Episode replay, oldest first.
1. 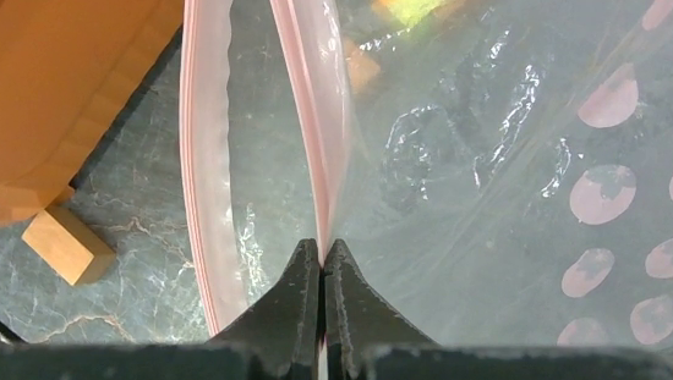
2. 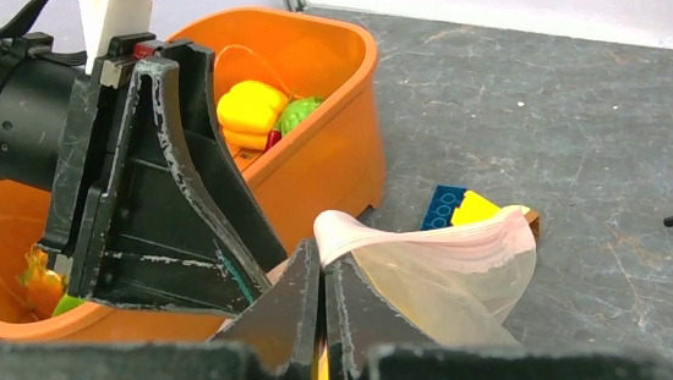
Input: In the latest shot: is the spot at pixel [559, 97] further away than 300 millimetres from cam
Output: yes
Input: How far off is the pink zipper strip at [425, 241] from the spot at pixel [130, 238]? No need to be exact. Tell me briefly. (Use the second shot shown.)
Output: They're about 124 millimetres apart.
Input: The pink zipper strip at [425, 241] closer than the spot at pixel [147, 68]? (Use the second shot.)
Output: yes
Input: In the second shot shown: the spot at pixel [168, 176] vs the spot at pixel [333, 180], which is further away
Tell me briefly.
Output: The farther one is the spot at pixel [333, 180].
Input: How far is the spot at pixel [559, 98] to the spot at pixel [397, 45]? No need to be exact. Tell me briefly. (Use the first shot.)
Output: Close to 100 millimetres.
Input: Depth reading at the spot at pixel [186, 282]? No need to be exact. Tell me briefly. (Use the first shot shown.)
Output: 339 millimetres from the camera.
